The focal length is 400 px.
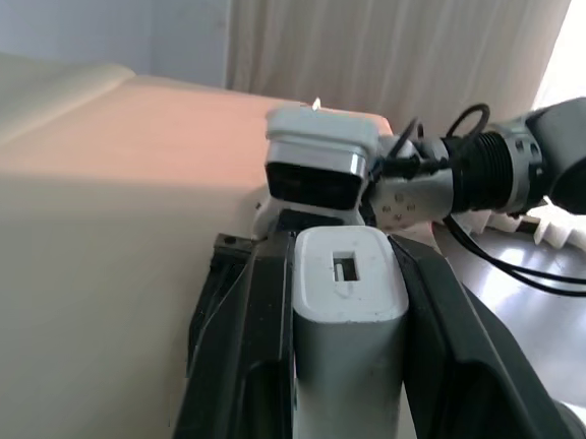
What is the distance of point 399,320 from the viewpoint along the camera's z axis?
0.070m

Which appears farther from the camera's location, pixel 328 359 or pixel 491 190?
pixel 491 190

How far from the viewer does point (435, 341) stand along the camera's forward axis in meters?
0.062

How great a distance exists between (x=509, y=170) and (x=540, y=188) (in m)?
0.027

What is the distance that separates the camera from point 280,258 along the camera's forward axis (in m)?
0.083

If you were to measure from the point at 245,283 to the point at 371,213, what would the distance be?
19.3 cm

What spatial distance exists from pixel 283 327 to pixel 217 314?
0.013 meters

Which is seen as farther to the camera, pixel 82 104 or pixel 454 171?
pixel 82 104

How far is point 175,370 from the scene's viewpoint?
19.6 cm

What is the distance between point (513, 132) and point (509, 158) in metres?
0.023

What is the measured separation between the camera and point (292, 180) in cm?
17.6

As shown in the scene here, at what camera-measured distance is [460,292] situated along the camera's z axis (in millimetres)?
70

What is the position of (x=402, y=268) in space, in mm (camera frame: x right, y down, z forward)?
(22, 10, 81)

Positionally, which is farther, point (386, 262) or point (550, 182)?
point (550, 182)

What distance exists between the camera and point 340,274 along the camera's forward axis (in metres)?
0.080

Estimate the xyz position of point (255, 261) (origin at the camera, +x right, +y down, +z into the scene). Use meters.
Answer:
(-0.008, 0.009, 0.082)

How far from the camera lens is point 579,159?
245 millimetres

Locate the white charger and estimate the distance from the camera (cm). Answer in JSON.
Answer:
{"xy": [346, 317], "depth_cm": 6.9}
